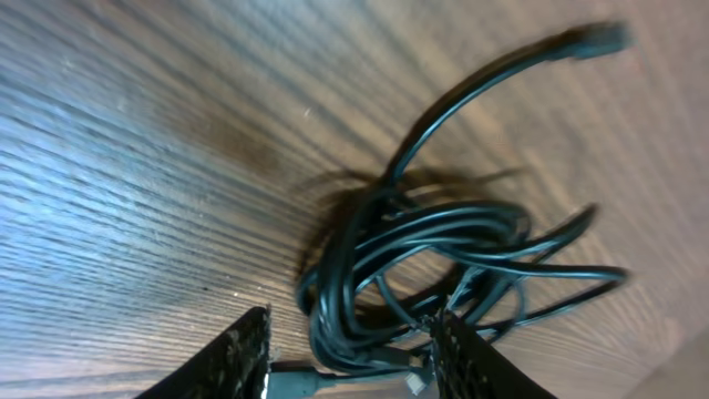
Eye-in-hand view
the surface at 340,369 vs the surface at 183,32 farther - the surface at 340,369
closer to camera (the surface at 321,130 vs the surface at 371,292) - the surface at 321,130
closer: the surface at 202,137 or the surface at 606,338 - the surface at 202,137
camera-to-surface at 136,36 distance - 3.3 inches
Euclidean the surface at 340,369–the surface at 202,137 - 5.3 inches
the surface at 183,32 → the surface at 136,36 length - 0.4 inches
